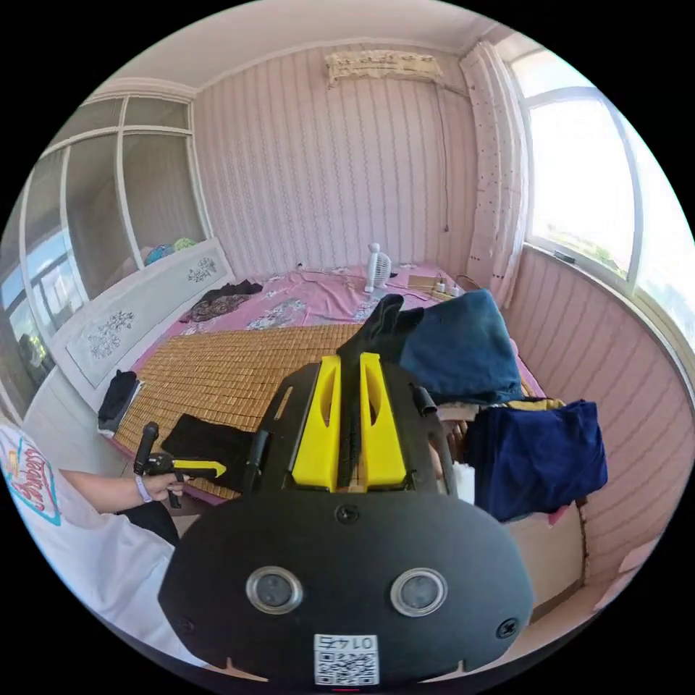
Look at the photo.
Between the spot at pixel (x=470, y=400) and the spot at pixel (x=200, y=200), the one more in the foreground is the spot at pixel (x=470, y=400).
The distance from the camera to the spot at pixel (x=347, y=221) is 1.85 meters.
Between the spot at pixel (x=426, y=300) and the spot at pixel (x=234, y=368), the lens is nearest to the spot at pixel (x=234, y=368).
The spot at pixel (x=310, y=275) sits 1.96 meters from the camera.
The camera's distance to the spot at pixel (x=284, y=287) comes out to 1.79 meters.
